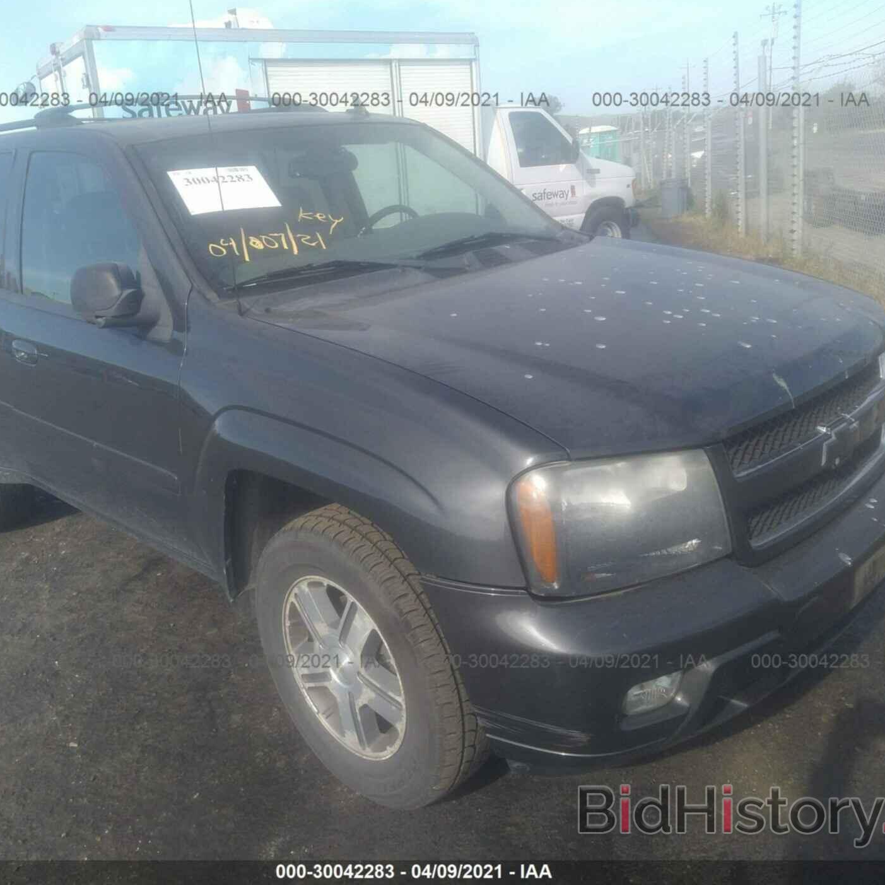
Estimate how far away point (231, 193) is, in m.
2.957
